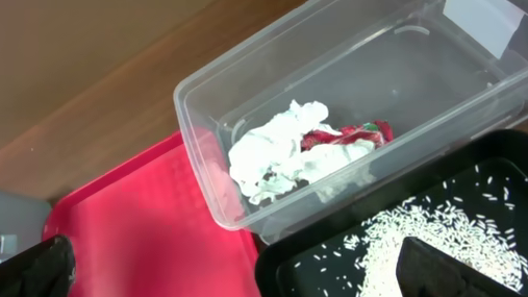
### Could you work out how far sideways the hand has to go to line up with the black tray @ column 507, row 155? Reply in plain English.
249 millimeters right, more or less.

### how far forward along the gripper's axis is the black tray relative to the finger tips
Reply in plain English.
200 millimeters forward.

